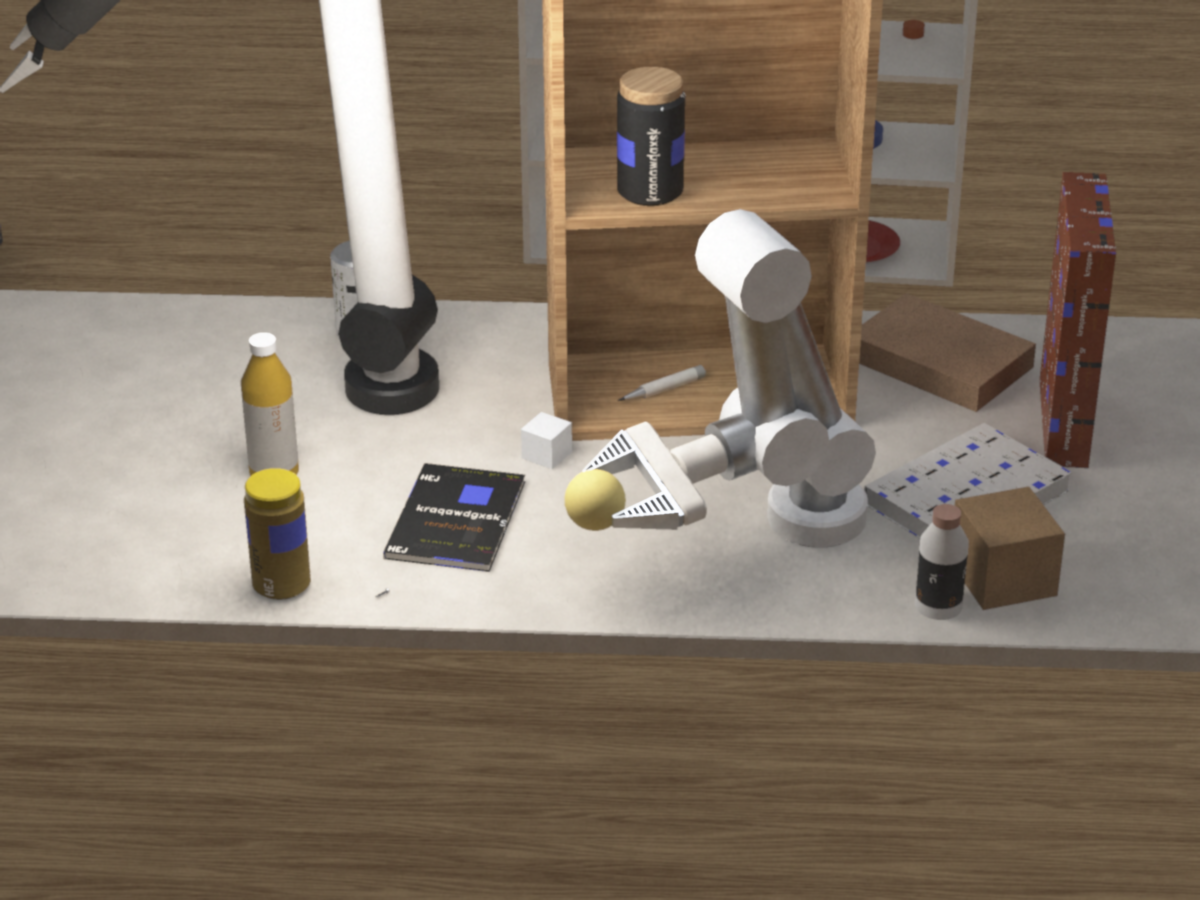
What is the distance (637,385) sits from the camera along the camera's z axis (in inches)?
123.97

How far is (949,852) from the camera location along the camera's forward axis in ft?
11.892

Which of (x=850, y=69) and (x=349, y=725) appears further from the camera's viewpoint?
(x=349, y=725)

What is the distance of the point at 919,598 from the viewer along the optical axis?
9.125ft

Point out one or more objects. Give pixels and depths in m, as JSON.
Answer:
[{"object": "cube", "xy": [546, 440], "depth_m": 3.000}, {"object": "jar", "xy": [650, 136], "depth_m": 2.867}]

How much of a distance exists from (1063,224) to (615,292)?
56.2cm

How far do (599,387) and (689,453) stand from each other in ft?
1.287

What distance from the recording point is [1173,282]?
494.4 centimetres

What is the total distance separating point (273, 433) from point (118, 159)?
2.575m

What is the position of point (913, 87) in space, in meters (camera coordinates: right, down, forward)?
(0.698, -0.807, 5.651)

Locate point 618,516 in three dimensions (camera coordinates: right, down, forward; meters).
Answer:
(0.020, 0.071, 2.730)

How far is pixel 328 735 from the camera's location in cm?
383.9

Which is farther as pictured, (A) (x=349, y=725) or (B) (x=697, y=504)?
(A) (x=349, y=725)

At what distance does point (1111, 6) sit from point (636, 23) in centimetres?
330.7

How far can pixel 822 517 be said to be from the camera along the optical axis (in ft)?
9.444

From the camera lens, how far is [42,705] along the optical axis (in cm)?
389.8

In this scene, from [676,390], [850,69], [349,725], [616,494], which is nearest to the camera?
[616,494]

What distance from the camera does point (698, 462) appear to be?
2.773m
